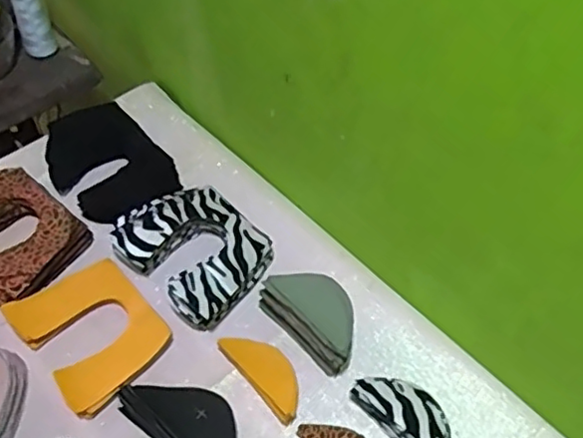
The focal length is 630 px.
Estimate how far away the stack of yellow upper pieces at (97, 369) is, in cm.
66.3
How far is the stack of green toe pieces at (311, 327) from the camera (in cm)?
66.3
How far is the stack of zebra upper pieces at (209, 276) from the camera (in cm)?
71.2
